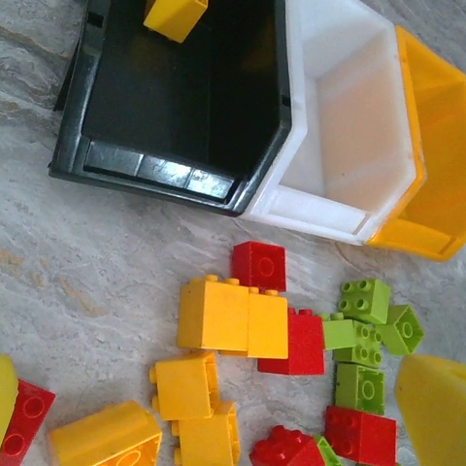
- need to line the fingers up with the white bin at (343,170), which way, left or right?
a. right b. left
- a
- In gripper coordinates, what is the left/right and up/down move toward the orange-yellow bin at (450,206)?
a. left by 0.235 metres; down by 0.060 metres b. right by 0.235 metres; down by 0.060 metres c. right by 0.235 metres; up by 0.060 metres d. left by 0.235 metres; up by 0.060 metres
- b
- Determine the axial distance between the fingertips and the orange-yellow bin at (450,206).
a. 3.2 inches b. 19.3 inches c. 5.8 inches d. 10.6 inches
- d
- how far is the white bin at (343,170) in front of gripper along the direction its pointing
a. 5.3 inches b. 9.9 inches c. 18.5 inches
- b
